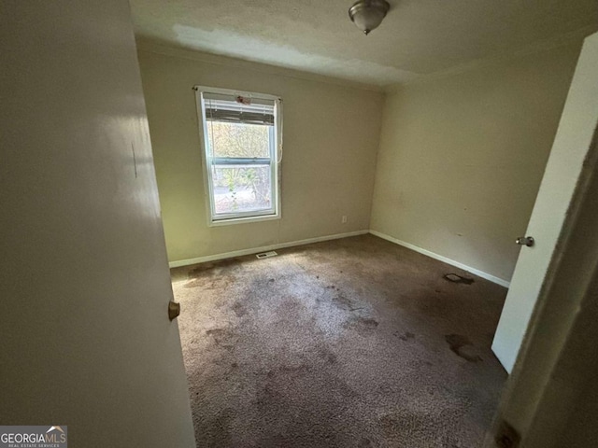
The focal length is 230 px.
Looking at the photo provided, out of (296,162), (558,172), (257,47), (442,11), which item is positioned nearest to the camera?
(558,172)

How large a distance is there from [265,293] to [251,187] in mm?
1456

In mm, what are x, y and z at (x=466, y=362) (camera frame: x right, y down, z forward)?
(1123, 929, 1521)

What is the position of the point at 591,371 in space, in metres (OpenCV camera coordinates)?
(0.29, 0.15, 0.22)

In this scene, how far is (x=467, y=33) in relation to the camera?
6.08ft

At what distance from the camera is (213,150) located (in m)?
2.69

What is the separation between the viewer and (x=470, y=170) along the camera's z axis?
2.66 meters

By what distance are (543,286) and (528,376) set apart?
0.12 metres

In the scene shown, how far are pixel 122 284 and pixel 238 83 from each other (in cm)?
278

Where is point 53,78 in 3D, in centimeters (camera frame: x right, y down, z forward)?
(-33, -19, 30)

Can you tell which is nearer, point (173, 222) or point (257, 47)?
point (257, 47)

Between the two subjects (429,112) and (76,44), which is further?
(429,112)

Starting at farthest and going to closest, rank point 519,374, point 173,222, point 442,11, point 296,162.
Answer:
1. point 296,162
2. point 173,222
3. point 442,11
4. point 519,374

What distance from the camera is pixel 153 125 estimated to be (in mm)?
2340

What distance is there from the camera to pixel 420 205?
3.24m

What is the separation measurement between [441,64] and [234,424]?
364cm

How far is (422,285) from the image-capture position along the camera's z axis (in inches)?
97.8

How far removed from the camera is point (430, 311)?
2.05m

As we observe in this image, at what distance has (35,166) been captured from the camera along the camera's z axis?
0.88 feet

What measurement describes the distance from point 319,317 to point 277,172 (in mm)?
1935

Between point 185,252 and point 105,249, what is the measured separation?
2654 mm

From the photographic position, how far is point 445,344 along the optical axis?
5.48 ft

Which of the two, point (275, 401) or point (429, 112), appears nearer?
point (275, 401)
